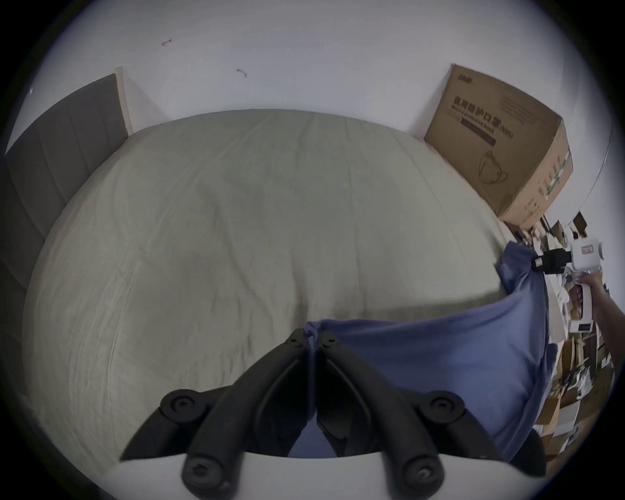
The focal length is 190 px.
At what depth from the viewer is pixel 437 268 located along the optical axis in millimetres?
235

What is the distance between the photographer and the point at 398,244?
248mm

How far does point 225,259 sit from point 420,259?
0.850 feet

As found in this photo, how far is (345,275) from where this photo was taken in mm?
205

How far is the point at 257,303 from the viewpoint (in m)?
0.171

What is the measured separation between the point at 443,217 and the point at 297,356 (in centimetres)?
38.5

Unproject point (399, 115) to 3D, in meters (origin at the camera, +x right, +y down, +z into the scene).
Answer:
(0.416, -0.654, 0.672)

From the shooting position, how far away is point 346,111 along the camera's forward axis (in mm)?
659

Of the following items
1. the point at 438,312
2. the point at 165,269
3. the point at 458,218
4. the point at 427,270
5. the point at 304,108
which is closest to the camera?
the point at 165,269

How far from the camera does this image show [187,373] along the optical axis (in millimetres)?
119

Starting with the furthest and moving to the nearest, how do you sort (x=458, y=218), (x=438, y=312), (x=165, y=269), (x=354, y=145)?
(x=354, y=145) > (x=458, y=218) > (x=438, y=312) > (x=165, y=269)

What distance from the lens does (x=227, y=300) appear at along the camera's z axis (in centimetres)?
16.7

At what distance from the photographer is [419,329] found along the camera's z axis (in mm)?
154

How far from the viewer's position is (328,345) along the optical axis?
8.2 centimetres

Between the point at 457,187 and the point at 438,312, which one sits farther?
the point at 457,187

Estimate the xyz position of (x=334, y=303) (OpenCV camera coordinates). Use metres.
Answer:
(0.022, 0.054, 0.184)

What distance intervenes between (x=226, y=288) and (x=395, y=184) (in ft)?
1.199

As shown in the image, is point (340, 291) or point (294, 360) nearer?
point (294, 360)

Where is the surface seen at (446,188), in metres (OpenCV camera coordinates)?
(0.375, -0.175, 0.414)

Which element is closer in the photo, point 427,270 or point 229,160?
point 427,270

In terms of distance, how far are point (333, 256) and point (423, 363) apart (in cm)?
15.7

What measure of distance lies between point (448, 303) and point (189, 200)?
1.326 feet

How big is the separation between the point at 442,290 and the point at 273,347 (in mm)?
228
